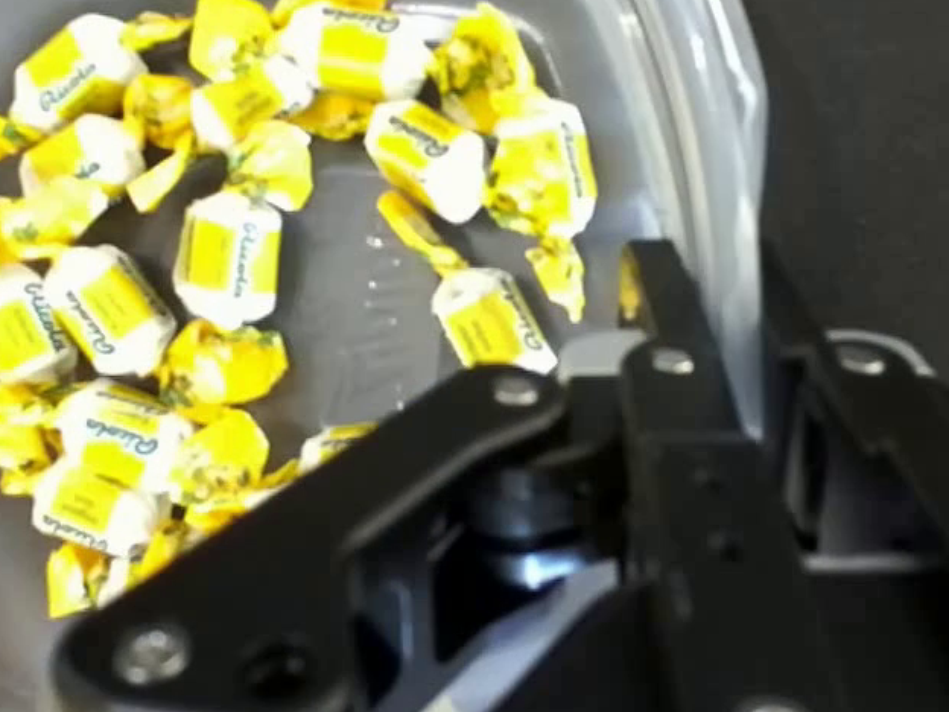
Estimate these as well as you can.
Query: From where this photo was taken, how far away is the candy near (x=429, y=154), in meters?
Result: It's roughly 0.20 m from the lens.
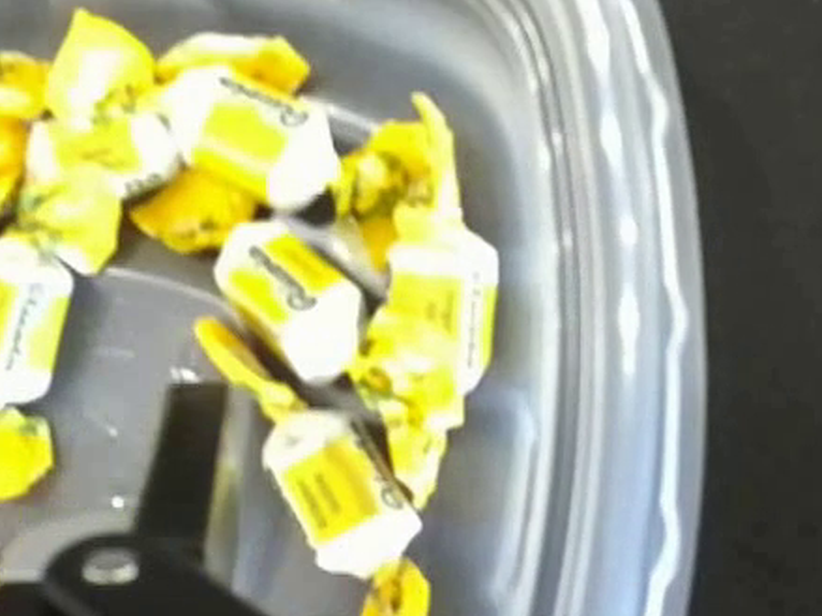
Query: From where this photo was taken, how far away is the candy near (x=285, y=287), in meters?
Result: It's roughly 0.19 m from the lens.
